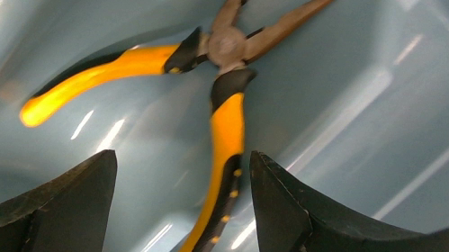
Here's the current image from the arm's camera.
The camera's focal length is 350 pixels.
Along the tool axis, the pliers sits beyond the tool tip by 0.046 metres.
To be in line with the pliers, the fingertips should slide 0.020 metres to the right.
